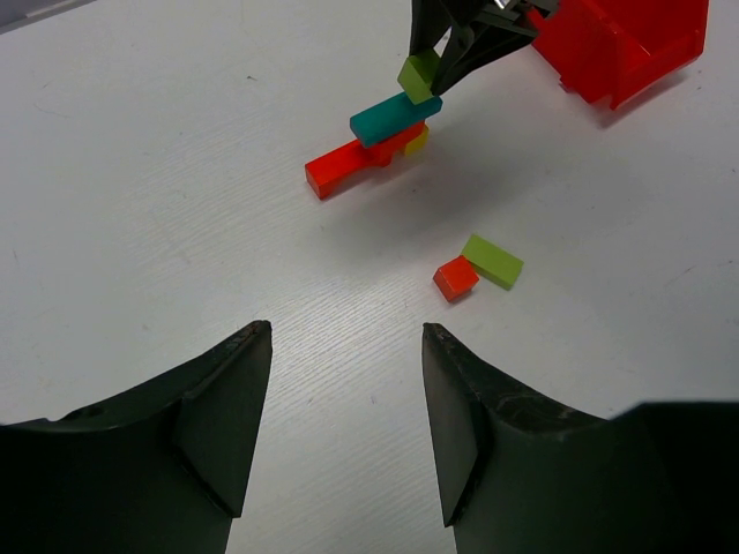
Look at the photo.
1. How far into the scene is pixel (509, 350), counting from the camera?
Approximately 36.9 centimeters.
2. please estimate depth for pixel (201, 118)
Approximately 42.8 centimeters.
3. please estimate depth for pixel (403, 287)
Approximately 38.2 centimeters.
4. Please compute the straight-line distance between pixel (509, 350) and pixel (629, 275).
Approximately 13.2 centimeters.
